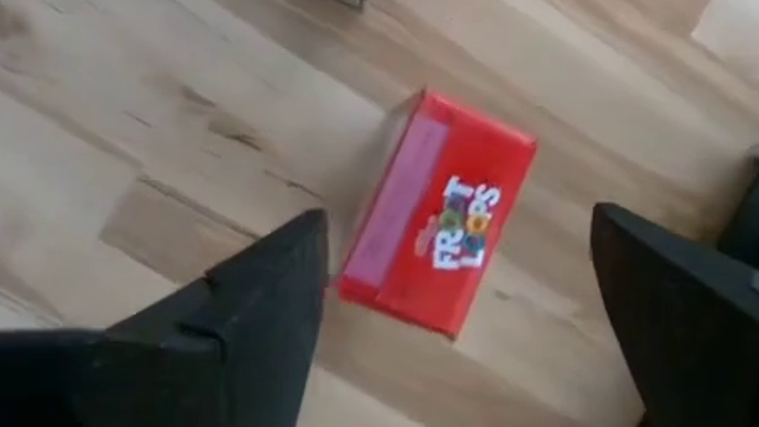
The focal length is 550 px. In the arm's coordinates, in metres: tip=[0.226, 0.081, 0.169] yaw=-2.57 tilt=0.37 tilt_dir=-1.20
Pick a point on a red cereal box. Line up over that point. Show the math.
Red cereal box: at (437, 234)
Where the gripper would land: (429, 190)
Gap right in the picture ≈ 0.002 m
Gap up in the picture ≈ -0.016 m
Picture right, in the arm's axes = (cos(yaw), sin(yaw)) = (cos(-2.57), sin(-2.57)) = (-0.841, -0.541)
Picture up, in the arm's axes = (-sin(yaw), cos(yaw)) = (0.541, -0.841)
Move = gap right × picture right + gap up × picture up = 0.002 × (-0.841, -0.541) + (-0.016) × (0.541, -0.841) = (-0.010, 0.012) m
Target = tip + move = (0.226, 0.081) + (-0.010, 0.012) = (0.216, 0.093) m
Length of the move = √((-0.010)² + 0.012²) = 0.016 m
Lined up before the move (within 0.02 m)? 0.016 < 0.02, so yes
